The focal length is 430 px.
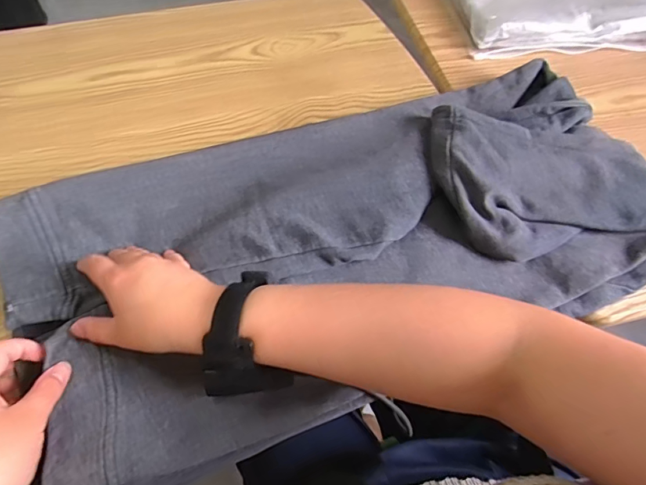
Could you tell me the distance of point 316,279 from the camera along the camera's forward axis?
41.8 cm

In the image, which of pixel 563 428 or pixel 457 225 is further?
pixel 457 225

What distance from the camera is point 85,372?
346mm

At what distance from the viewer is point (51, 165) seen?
48.3cm

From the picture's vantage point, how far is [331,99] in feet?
1.828

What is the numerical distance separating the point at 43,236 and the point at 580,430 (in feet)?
1.419

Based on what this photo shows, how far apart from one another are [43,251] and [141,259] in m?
0.121

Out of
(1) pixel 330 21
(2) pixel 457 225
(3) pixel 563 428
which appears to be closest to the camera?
(3) pixel 563 428

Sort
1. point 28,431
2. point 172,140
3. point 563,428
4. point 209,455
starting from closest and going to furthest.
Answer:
point 563,428, point 28,431, point 209,455, point 172,140

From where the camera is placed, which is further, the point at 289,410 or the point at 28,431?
the point at 289,410

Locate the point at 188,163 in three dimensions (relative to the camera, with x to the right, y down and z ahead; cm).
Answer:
(-14.4, -8.5, 45.6)

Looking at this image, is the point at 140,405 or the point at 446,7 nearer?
the point at 140,405

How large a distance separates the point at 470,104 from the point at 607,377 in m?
0.394

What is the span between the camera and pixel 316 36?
62.7cm

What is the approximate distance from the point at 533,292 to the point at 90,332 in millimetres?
399

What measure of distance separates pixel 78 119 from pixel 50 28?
203 millimetres

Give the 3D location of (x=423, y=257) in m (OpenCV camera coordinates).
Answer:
(0.098, 0.013, 0.433)

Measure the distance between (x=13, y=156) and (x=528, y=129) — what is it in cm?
59.1

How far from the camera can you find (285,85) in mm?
571

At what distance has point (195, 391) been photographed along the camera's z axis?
36.5 cm

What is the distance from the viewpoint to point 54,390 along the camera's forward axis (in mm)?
317

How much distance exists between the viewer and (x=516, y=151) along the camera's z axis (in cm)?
47.2

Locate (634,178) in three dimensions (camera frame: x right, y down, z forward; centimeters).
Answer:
(33.2, -7.0, 47.7)
